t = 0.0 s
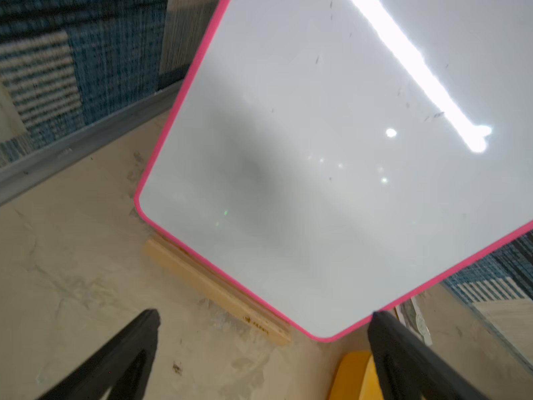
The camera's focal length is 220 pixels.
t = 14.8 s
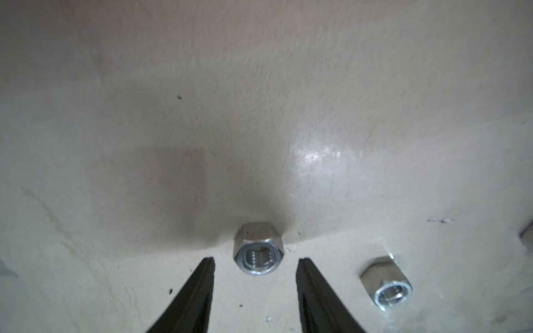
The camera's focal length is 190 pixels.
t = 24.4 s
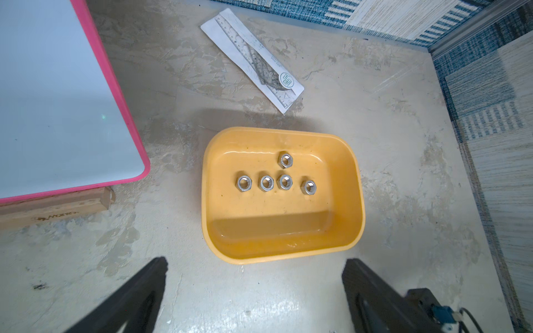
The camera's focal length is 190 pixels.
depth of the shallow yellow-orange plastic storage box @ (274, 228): 30.1 cm
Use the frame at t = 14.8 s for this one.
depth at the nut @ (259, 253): 10.0 cm
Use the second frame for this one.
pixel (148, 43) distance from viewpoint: 6.3 cm
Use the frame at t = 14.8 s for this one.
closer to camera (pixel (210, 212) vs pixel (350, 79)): pixel (350, 79)
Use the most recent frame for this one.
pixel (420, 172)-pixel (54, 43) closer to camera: pixel (54, 43)
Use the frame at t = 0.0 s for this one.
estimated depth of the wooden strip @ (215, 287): 24.3 cm
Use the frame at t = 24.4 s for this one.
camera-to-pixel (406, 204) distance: 40.3 cm
